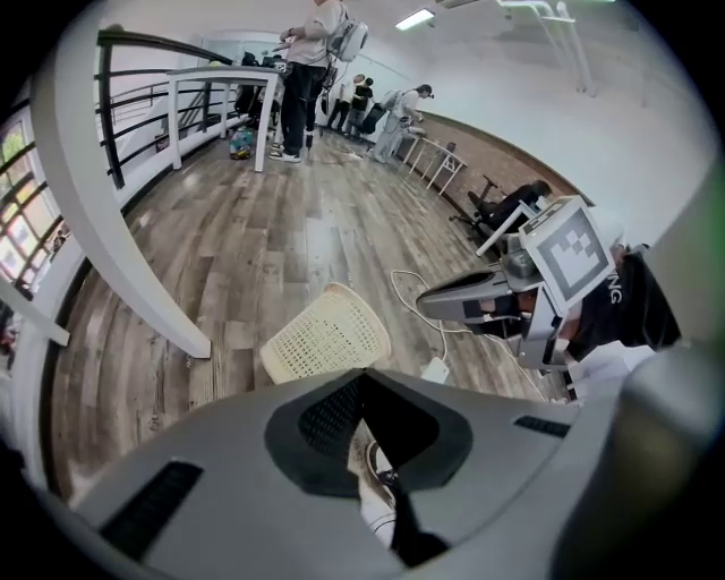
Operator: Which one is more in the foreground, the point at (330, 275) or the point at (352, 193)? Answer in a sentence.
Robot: The point at (330, 275) sits closer.
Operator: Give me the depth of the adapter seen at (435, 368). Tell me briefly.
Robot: Roughly 63.1 centimeters from the viewpoint.
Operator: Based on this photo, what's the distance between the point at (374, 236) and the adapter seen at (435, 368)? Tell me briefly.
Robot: Roughly 83.2 centimeters.
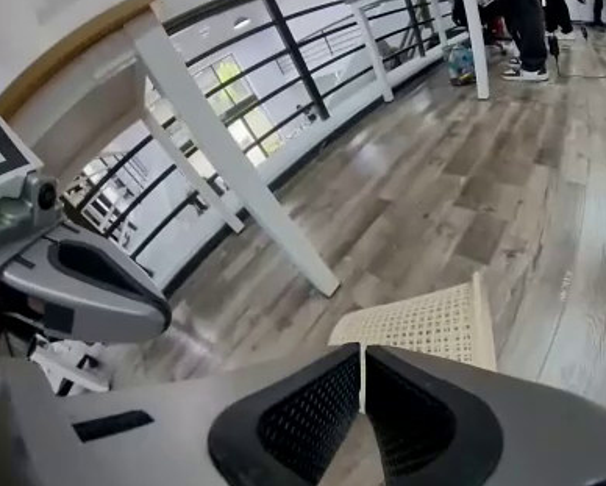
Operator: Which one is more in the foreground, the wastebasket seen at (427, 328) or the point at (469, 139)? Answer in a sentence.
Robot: The wastebasket seen at (427, 328) sits closer.
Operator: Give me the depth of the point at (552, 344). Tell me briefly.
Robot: Roughly 28.0 centimeters from the viewpoint.
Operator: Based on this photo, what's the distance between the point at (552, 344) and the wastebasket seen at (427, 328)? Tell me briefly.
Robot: Roughly 33.1 centimeters.
